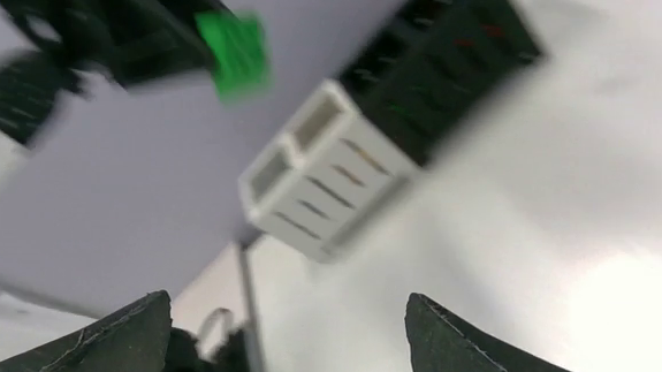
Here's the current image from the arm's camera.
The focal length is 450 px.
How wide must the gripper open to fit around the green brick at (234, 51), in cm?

3.3 cm.

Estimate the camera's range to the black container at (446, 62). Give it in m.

0.485 m.

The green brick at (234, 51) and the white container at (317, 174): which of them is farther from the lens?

The white container.

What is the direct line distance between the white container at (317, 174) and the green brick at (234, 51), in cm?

27.7 cm.

